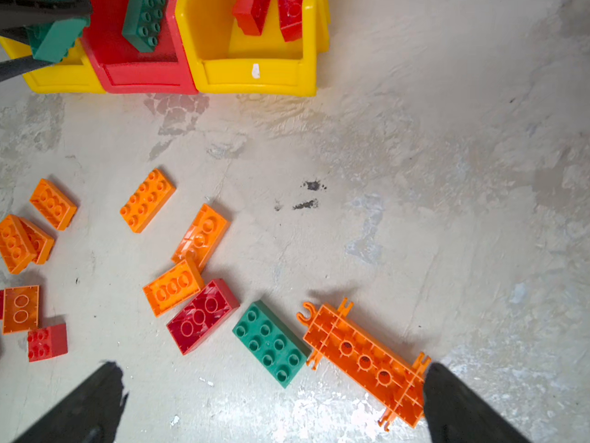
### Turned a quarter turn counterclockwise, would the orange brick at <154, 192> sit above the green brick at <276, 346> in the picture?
no

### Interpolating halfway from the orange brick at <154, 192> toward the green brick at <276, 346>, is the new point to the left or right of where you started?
right

